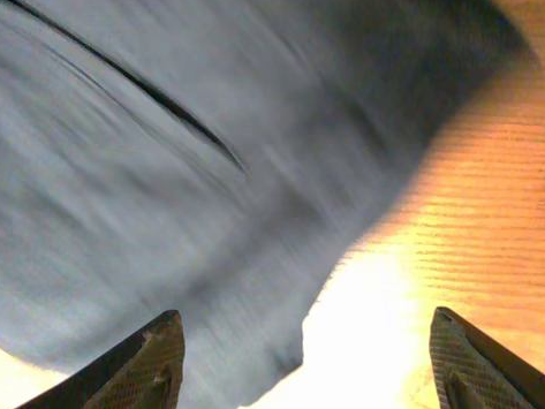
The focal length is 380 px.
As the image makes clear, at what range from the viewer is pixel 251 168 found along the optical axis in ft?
0.641

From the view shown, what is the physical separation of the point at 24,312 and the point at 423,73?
0.268 m

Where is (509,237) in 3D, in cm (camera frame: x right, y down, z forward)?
(12.3, 1.7, 18.3)

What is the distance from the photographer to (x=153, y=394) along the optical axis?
0.082 meters

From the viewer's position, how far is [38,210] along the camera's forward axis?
0.222 meters

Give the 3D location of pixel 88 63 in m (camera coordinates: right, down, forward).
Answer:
(-0.092, -0.070, 0.194)

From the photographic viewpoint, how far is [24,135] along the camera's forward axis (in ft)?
0.689

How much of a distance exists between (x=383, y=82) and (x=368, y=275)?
10.1 centimetres

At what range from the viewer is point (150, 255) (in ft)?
0.717

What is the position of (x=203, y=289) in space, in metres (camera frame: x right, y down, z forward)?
(-0.039, 0.049, 0.220)

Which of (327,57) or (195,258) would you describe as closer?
(327,57)

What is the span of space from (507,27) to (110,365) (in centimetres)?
19.5

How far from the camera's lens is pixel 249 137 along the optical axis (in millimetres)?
191

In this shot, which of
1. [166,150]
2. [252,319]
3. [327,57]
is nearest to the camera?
[327,57]

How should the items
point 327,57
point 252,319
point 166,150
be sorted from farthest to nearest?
point 252,319
point 166,150
point 327,57

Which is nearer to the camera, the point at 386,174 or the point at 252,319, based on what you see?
the point at 386,174

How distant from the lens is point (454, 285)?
7.69 inches

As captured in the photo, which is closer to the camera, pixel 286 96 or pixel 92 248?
pixel 286 96

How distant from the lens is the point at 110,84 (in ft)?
0.640

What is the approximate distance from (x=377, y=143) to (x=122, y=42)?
135mm

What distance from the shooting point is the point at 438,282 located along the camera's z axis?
19.6 centimetres

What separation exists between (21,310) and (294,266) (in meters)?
0.174
